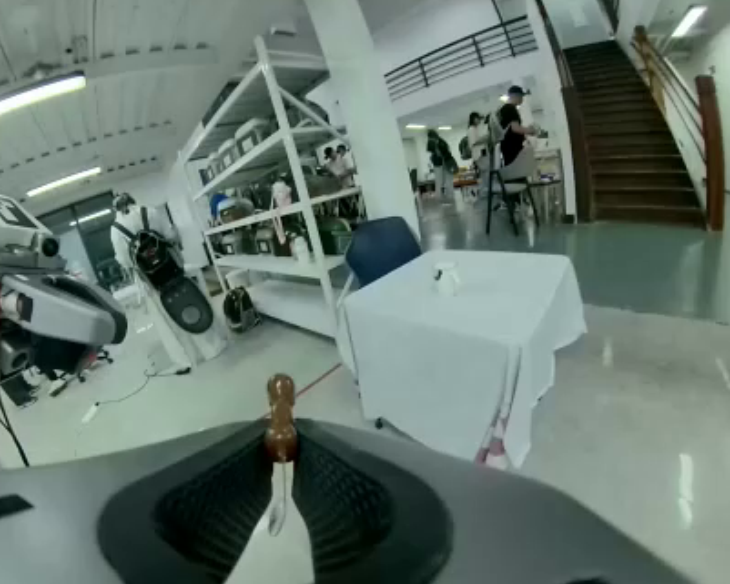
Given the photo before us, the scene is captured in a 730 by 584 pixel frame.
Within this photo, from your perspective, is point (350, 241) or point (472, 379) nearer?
point (472, 379)

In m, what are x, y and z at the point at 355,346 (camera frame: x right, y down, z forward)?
(-0.032, 0.216, 1.091)

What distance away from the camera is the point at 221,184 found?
234.6 cm

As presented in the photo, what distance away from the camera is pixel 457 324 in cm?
76.6

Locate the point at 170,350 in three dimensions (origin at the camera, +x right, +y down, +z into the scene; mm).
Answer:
(-1575, 499, 1864)

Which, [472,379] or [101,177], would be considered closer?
[472,379]

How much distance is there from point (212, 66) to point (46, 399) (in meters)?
4.120

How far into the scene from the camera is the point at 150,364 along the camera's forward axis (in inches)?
82.22

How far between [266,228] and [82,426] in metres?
2.329

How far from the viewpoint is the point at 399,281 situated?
112.4 cm

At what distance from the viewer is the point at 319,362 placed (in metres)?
1.885

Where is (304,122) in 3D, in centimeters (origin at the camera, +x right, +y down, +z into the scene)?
(-31.8, -102.7, 148.3)

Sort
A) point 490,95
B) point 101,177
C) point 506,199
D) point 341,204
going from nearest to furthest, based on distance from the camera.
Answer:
point 341,204
point 506,199
point 101,177
point 490,95

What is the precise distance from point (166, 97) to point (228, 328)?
3.149 m

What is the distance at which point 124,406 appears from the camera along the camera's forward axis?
151.5 centimetres

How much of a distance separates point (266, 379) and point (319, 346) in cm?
48.7

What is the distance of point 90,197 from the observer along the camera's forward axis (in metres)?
3.440

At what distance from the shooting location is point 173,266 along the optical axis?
1718mm

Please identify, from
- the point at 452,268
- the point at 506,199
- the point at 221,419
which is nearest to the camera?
the point at 452,268

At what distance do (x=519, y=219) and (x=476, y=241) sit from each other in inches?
31.91

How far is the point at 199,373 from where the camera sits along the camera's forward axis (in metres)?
1.904

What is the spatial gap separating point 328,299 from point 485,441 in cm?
120.3

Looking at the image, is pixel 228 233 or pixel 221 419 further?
pixel 228 233
